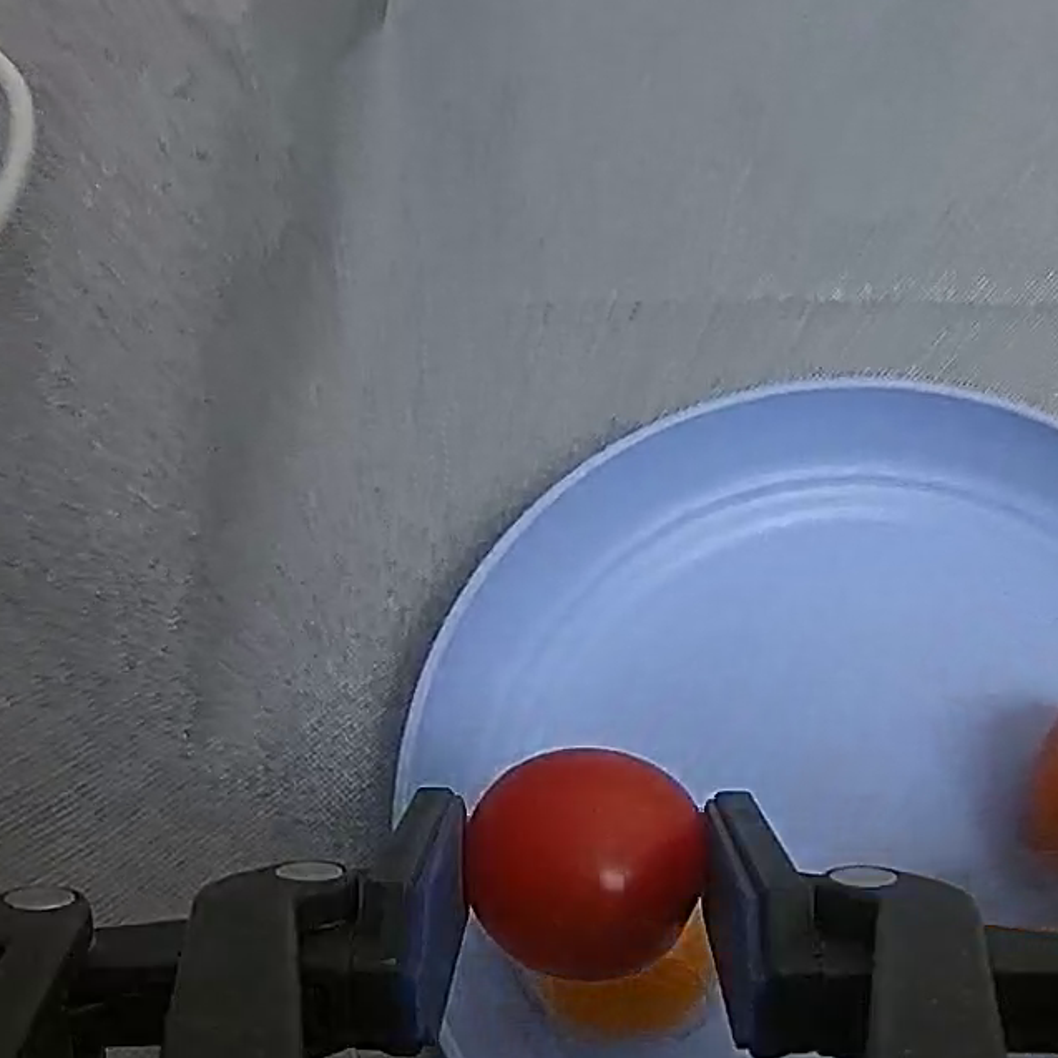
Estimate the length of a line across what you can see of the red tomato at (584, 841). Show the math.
Physical size ≈ 2.8 cm
Opposite edges: (584, 748), (584, 984)
Size in the image = 984 - 748 = 236 px
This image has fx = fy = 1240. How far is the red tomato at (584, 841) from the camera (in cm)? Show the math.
Distance = focal length * physical size / size in the image = 1240 * 2.8 / 236 = 14.7 cm
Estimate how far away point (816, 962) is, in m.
0.101
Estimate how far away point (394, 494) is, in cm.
27.4
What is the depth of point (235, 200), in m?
0.247
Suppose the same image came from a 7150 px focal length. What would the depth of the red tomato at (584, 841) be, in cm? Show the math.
Distance = focal length * physical size / size in the image = 7150 * 2.8 / 236 = 84.8 cm
